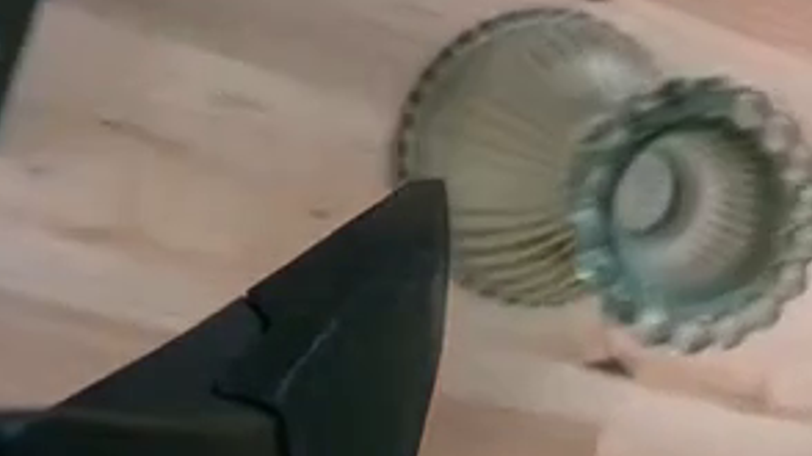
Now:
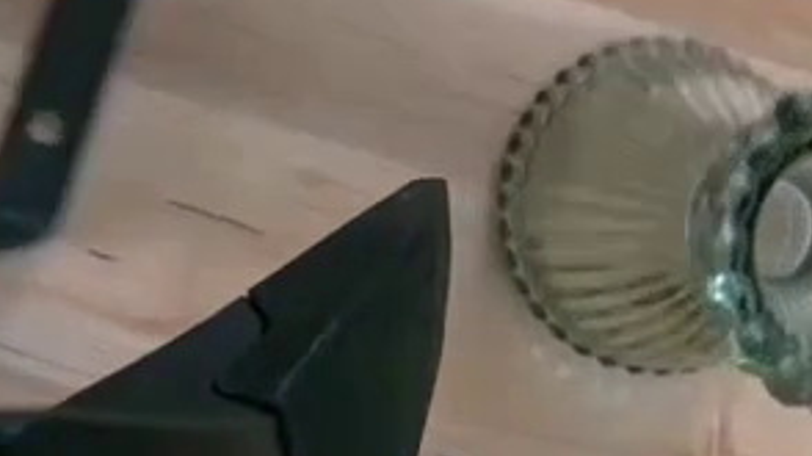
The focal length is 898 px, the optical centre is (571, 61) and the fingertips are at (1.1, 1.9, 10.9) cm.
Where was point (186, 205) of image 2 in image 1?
[119, 125]
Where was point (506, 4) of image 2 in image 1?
out of view
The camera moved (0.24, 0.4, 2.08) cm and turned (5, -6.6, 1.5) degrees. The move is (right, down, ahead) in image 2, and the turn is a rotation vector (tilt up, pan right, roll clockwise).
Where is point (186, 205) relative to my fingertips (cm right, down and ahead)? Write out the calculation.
Match in image 1: (119, 125)
Lens distortion: small
Without the rotation = (119, 125) rotated by (-5, 6.6, -1.5) degrees = (241, 210)
Parallax in x = 241 - 186 = 55 px
Pixels from centre = 241 - 571 = -330 px
Depth = (focal length * move right - pixels from centre * move ahead) / parallax = (898 * 0.24 - (-330) * 2.08) / 55 = (215.52 - (-686.4)) / 55 = 901.92 / 55 = 16.4 cm
Right of the camera = (x - centre x) * depth / focal length = (186 - 571) * 16.4 / 898 = -7.0 cm
Down from the camera = (y - centre y) * depth / focal length = (205 - 61) * 16.4 / 898 = 2.6 cm
Offset = (right, down, depth) - fingertips = (-7.0, 2.6, 16.4) - (1.1, 1.9, 10.9) = (-8.1, 0.7, 5.5) cm
If I closed now, would that point be between the fingertips? no
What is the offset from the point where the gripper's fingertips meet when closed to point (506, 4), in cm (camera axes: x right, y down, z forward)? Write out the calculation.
Match in image 1: out of view, so can't triangulate
Depth by eye: about 18.7 cm
Right of the camera = (x - centre x) * depth / focal length = (506 - 571) * 18.7 / 898 = -1.4 cm
Down from the camera = (y - centre y) * depth / focal length = (4 - 61) * 18.7 / 898 = -1.2 cm
Offset = (right, down, depth) - fingertips = (-1.4, -1.2, 18.7) - (1.1, 1.9, 10.9) = (-2.5, -3.1, 7.8) cm
If I closed now, would that point be between the fingertips? no
